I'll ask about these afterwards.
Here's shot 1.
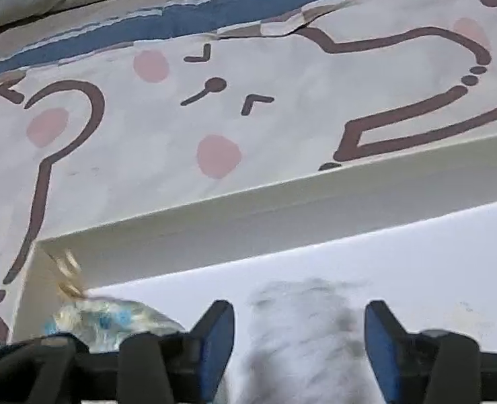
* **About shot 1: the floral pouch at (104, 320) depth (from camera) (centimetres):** 23
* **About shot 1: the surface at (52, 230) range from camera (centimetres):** 33
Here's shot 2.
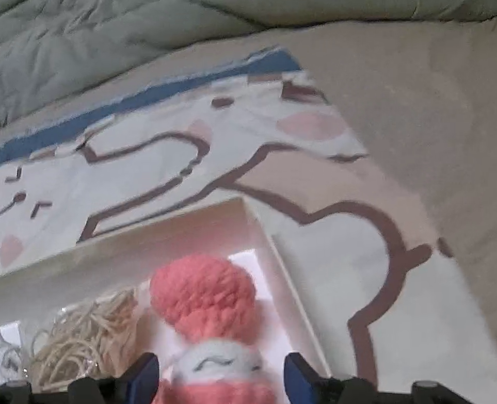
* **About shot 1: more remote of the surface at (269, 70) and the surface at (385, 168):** surface at (269, 70)
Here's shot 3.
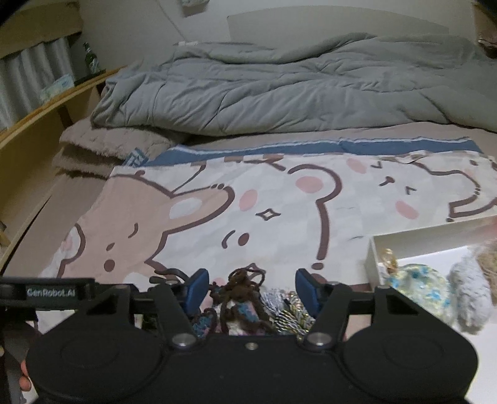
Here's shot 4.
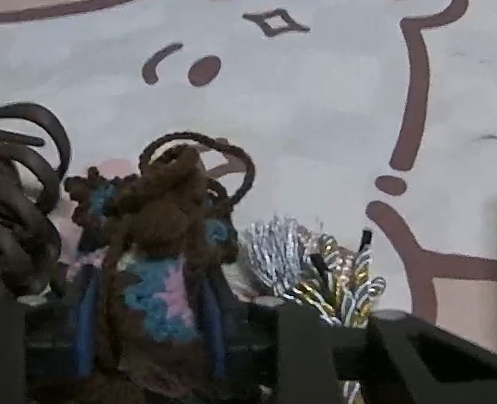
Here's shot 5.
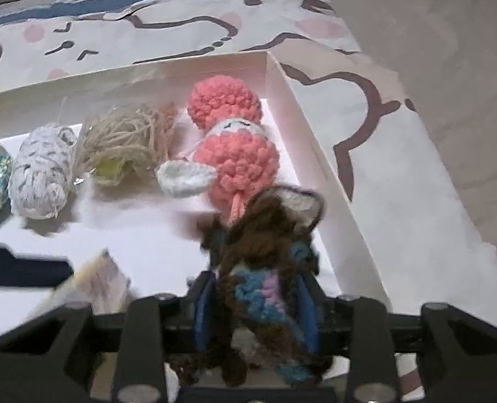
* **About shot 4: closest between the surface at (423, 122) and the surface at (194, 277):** surface at (194, 277)
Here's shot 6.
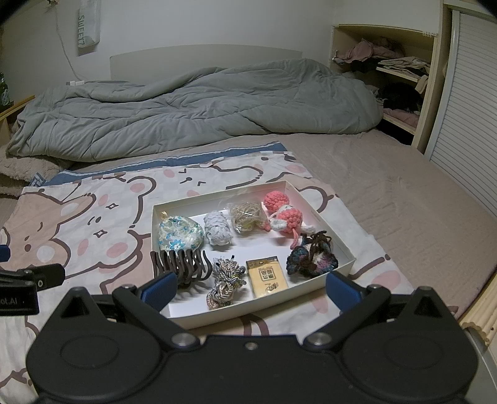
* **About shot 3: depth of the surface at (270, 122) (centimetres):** 58
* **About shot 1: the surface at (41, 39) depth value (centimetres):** 54
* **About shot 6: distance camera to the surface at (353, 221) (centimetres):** 49
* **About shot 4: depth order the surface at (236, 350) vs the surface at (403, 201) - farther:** surface at (403, 201)
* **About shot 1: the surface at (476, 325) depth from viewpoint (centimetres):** 22
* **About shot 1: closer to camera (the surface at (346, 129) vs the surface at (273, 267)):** surface at (273, 267)
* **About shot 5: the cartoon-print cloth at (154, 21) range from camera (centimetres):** 46
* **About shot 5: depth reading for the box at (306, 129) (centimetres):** 27
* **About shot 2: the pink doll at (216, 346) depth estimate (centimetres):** 15
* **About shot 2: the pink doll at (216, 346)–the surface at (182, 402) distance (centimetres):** 3
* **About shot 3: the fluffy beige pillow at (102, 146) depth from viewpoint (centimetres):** 55
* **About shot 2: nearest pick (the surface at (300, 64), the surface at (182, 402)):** surface at (182, 402)
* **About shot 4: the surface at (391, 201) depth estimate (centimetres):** 25
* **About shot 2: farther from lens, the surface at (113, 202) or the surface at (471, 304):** surface at (113, 202)
